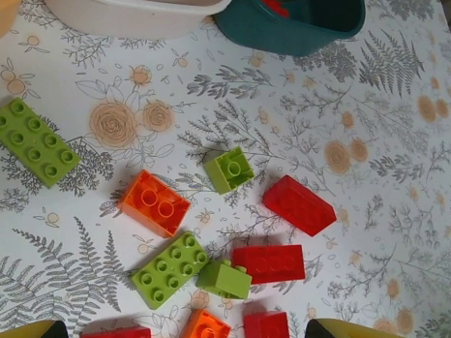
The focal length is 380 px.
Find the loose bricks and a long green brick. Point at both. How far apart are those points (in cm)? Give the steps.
Loose bricks: pixel (168, 269), depth ≈ 29.7 cm
Long green brick: pixel (31, 140), depth ≈ 26.8 cm
Offset across the image ≈ 13.7 cm
Depth offset = 29.7 - 26.8 = 2.9 cm
Distance = √(offset across the image² + depth offset²) = √(13.7² + 2.9²) = 14.0 cm
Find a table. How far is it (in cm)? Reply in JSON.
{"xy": [407, 161], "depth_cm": 48.5}
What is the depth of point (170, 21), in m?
0.30
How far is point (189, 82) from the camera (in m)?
0.35
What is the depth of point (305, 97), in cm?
42.0
